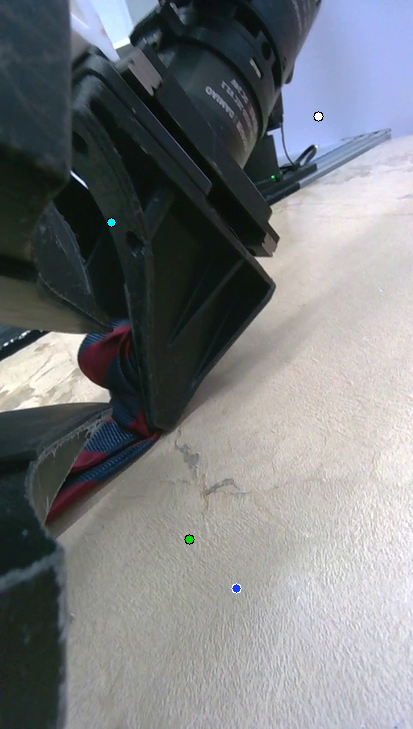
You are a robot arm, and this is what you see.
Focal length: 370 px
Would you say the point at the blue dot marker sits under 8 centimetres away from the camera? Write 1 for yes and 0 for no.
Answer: 0
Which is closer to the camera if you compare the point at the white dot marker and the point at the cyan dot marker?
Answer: the point at the cyan dot marker
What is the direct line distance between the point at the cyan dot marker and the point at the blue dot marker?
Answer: 12.1 centimetres
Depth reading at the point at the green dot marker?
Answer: 12.1 centimetres
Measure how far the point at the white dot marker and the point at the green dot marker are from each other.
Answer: 84.3 centimetres
